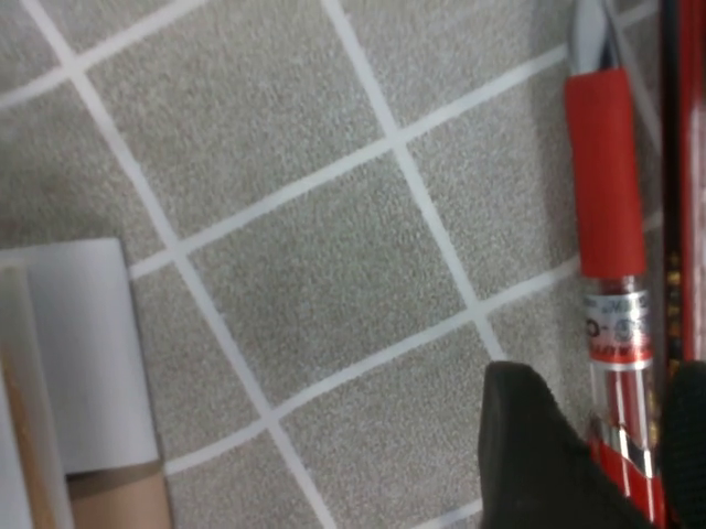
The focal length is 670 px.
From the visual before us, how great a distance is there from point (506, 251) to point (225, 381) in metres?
0.06

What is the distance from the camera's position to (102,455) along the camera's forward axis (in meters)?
0.13

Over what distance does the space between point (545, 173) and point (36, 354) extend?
103 millimetres

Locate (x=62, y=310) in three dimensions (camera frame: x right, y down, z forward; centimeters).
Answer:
(-5.3, 0.7, 12.7)

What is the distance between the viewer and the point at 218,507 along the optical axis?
0.453 feet

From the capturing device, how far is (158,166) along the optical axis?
0.413 feet

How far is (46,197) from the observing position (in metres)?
0.12

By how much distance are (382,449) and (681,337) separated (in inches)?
2.54

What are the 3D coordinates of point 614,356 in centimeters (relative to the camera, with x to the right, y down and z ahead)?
(5.3, 1.6, 13.3)

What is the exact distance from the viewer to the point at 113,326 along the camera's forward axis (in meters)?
0.13

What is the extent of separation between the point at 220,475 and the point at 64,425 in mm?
32

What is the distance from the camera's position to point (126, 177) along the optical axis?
0.412ft

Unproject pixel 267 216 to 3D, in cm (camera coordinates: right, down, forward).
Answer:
(-1.5, -1.1, 12.9)

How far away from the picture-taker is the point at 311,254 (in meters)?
0.13

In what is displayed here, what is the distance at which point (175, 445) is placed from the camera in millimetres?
135

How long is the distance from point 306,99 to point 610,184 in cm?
5.9

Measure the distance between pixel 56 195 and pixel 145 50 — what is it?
31 millimetres

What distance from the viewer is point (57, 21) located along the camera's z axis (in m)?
0.12
